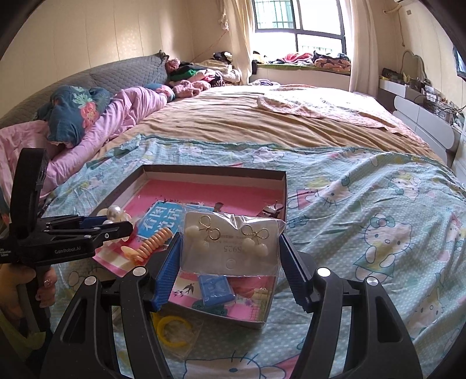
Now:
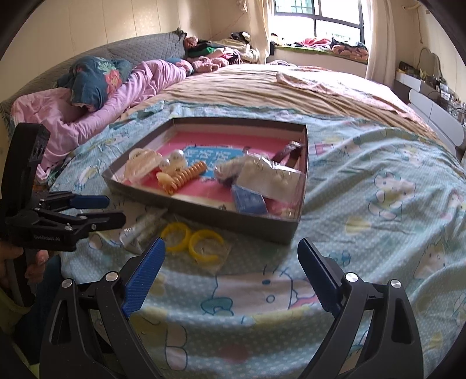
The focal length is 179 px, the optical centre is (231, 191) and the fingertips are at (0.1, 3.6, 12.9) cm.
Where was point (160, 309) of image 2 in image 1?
out of view
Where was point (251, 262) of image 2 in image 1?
[220, 348]
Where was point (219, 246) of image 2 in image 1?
[188, 330]
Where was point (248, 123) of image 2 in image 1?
[221, 172]
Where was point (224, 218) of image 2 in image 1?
[187, 309]
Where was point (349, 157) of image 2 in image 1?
[336, 206]
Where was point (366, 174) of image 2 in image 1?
[355, 228]
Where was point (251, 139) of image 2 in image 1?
[225, 190]
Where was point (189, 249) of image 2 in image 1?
[157, 334]
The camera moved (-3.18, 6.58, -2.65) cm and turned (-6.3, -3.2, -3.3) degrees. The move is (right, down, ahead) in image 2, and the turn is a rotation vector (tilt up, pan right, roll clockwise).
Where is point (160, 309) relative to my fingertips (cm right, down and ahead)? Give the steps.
In image 1: out of view, so can't triangulate
Depth: about 11.5 cm
Right of the camera: about -5.8 cm
Down from the camera: about 9.6 cm
From the fingertips = (right, down, depth) - fingertips = (-5.8, 9.6, 11.5) - (0.1, 3.6, 12.9) = (-5.9, 6.0, -1.4) cm
Is that point where the fingertips would close? no
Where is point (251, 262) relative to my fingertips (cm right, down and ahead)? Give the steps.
In image 1: (220, 348)
Lens distortion: too large to triangulate
Depth: about 16.6 cm
Right of the camera: about 2.0 cm
Down from the camera: about 6.9 cm
From the fingertips = (right, down, depth) - fingertips = (2.0, 6.9, 16.6) - (0.1, 3.6, 12.9) = (1.9, 3.3, 3.7) cm
Is that point where the fingertips would close? no
